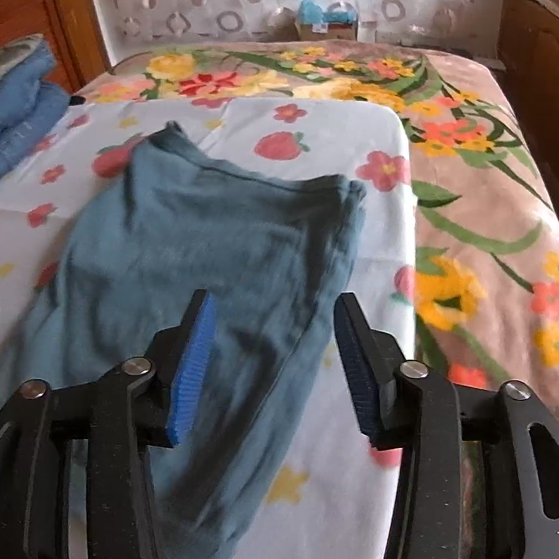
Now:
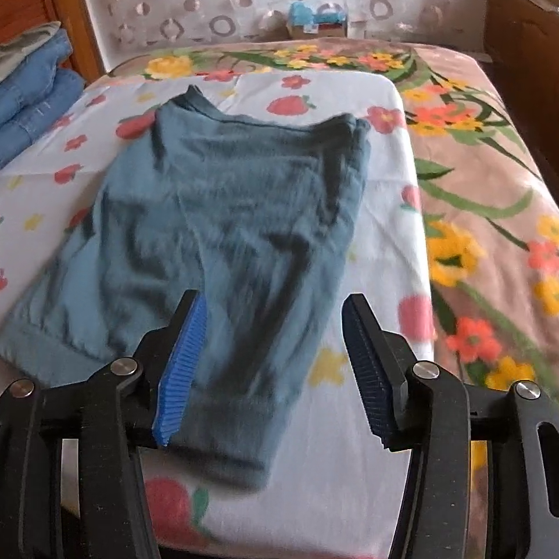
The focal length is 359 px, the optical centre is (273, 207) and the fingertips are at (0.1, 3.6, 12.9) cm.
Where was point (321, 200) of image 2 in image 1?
[299, 291]
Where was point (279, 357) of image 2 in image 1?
[230, 490]
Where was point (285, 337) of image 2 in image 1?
[238, 470]
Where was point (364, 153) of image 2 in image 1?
[355, 228]
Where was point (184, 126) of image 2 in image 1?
[159, 173]
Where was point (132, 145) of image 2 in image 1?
[104, 191]
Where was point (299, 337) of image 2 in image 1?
[255, 465]
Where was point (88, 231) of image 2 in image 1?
[52, 300]
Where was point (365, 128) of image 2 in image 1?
[359, 196]
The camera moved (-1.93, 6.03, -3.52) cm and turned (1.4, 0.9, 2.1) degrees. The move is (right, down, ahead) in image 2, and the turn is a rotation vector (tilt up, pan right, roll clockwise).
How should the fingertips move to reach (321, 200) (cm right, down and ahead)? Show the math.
Same point in image 1: (299, 291)
Lens distortion: small
Without the rotation = (299, 291) rotated by (-1.4, -0.9, -2.1) degrees = (297, 299)
Shift in y = 299 − 200 = 99 px
Pixels from centre = 299 − 207 = 92 px
Depth = (focal length × move down − pixels from centre × move ahead) ÷ shift = (359 × 6.03 − 92 × (-3.52)) ÷ 99 = (2164.77 − (-323.84)) ÷ 99 = 2488.61 ÷ 99 = 25.1 cm
Right of the camera = (x − centre x) × depth ÷ focal length = (321 − 273) × 25.1 ÷ 359 = 3.4 cm
Down from the camera = (y − centre y) × depth ÷ focal length = (200 − 207) × 25.1 ÷ 359 = -0.5 cm
From the fingertips = (right, down, depth) − fingertips = (3.4, -0.5, 25.1) − (0.1, 3.6, 12.9) = (3.3, -4.1, 12.2) cm
Would closing now pinch that exact spot? no
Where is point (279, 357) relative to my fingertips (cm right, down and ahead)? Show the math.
Same point in image 1: (230, 490)
Lens distortion: too large to triangulate
Depth ≈ 15.4 cm
Right of the camera ≈ 0.3 cm
Down from the camera ≈ 6.9 cm
From the fingertips = (right, down, depth) − fingertips = (0.3, 6.9, 15.4) − (0.1, 3.6, 12.9) = (0.2, 3.3, 2.5) cm
Would closing now pinch that exact spot? no
